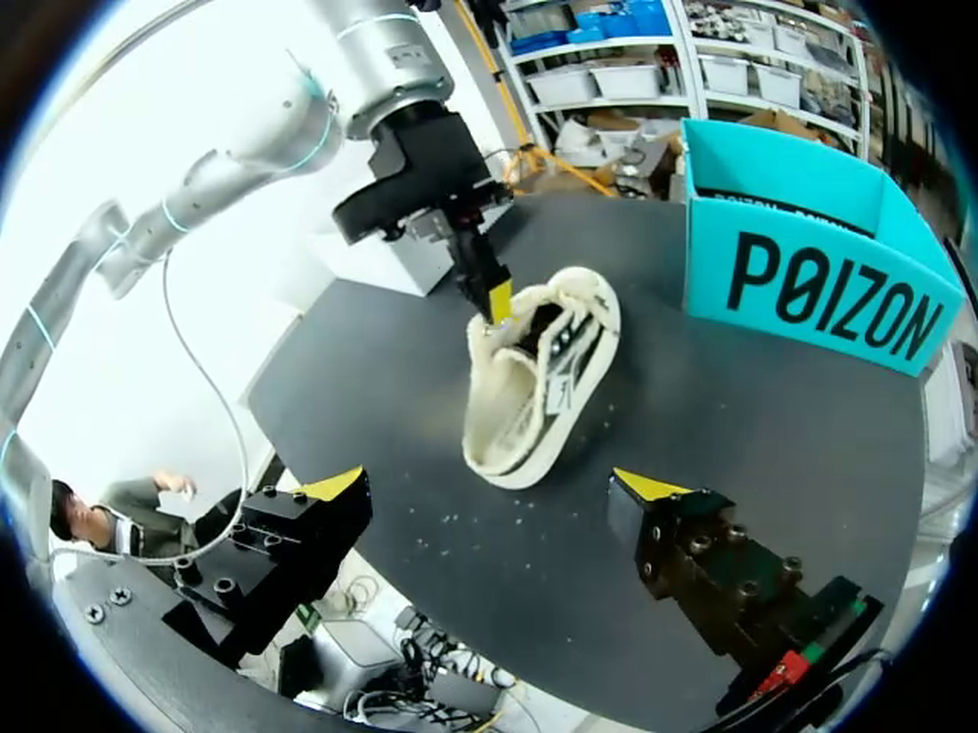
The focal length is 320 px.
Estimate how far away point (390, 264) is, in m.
0.50
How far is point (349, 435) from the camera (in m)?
0.41
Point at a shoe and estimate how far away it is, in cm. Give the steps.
Location: (535, 376)
Opposite edges: (467, 334), (588, 403)
Apparent size = √((588 − 467)² + (403 − 334)²) = 139 px
Real size ≈ 13.1 cm
Depth = focal length × real size ÷ apparent size = 320 × 13.1 ÷ 139 = 30.2 cm
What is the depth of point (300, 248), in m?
1.36
